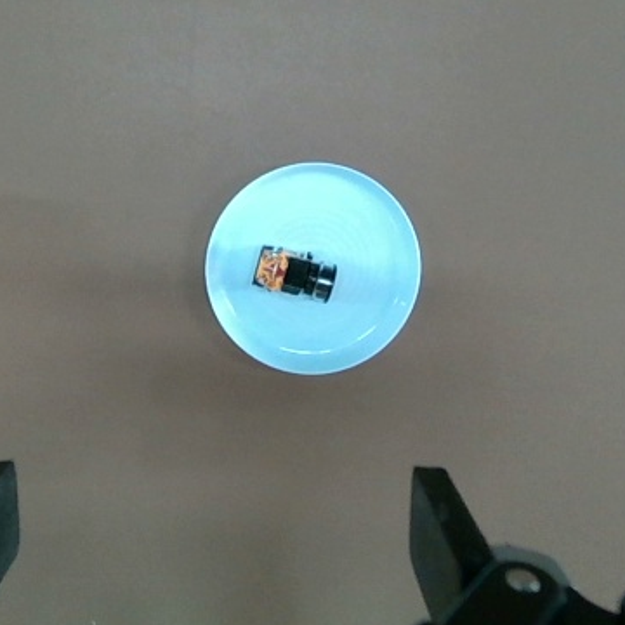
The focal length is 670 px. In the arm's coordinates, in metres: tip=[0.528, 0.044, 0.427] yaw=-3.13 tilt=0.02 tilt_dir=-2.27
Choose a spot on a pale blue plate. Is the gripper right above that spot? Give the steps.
Pale blue plate: at (327, 210)
Where the gripper would land: (242, 257)
Gap right in the image ≈ 0.073 m
Gap up in the image ≈ 0.039 m
Image right, in the arm's axes = (cos(yaw), sin(yaw)) = (cos(-3.13), sin(-3.13)) = (-1.000, -0.012)
Image up, in the arm's axes = (-sin(yaw), cos(yaw)) = (0.012, -1.000)
Move = gap right · image right + gap up · image up = 0.073 · (-1.000, -0.012) + 0.039 · (0.012, -1.000) = (-0.073, -0.040) m
Target = tip + move = (0.528, 0.044) + (-0.073, -0.040) = (0.455, 0.004) m
Length of the move = √((-0.073)² + (-0.040)²) = 0.083 m
Lined up (within 0.02 m)? 0.083 ≥ 0.02, so no
